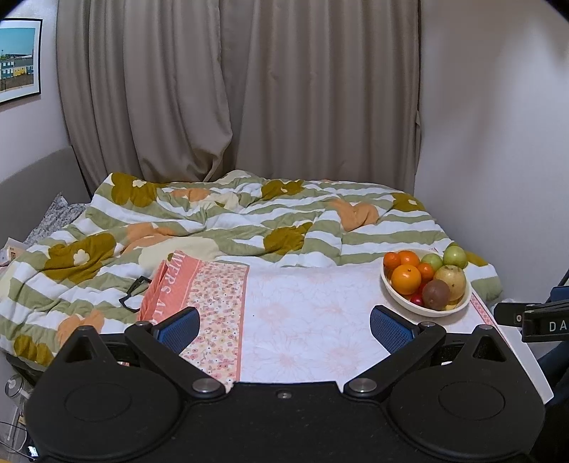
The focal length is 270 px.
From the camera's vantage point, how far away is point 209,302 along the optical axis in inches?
18.23

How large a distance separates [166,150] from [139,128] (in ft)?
0.711

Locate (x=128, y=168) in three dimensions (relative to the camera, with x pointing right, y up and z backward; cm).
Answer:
(-94.4, 48.3, -136.0)

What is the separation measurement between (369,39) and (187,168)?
4.249 feet

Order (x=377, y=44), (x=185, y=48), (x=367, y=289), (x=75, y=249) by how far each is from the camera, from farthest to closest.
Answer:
(x=377, y=44) > (x=185, y=48) > (x=75, y=249) > (x=367, y=289)

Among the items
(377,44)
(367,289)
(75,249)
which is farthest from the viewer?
(377,44)

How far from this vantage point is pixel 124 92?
3.667 ft

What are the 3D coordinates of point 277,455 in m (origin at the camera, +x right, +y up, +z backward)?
(-0.001, -0.040, -0.040)

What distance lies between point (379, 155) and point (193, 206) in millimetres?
1156

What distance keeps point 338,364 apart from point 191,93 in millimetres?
1368

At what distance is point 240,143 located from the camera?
1.414m

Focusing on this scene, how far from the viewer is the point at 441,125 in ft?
3.595

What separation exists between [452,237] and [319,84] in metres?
1.069

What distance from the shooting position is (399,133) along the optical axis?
141.1 cm

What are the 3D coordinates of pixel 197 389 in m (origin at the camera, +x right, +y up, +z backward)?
(-0.022, -0.036, -0.059)

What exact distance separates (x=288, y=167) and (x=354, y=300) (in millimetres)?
1246

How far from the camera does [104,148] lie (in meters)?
1.258

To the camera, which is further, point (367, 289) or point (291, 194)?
point (291, 194)

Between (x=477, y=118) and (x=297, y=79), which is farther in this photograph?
(x=297, y=79)

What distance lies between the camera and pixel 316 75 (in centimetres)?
122.0

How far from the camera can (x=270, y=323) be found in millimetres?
427

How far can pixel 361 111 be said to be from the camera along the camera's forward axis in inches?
52.58

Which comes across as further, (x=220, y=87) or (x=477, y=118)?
(x=220, y=87)
